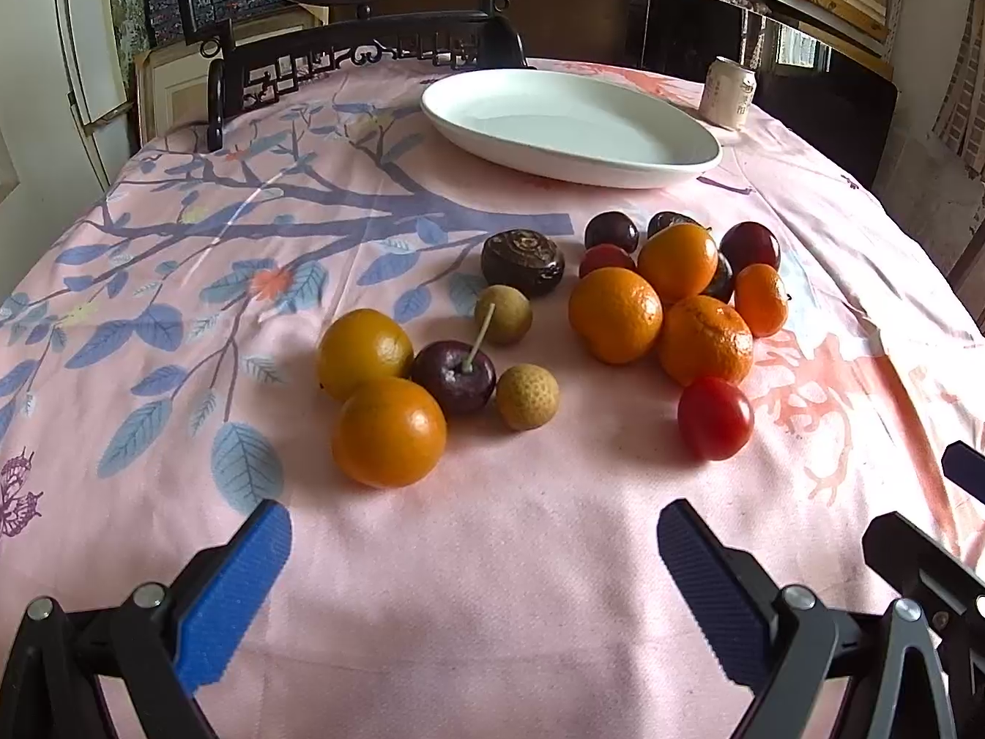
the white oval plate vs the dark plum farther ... the white oval plate
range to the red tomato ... 14.6 centimeters
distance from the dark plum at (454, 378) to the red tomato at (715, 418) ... 9.7 centimeters
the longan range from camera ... 15.4 centimeters
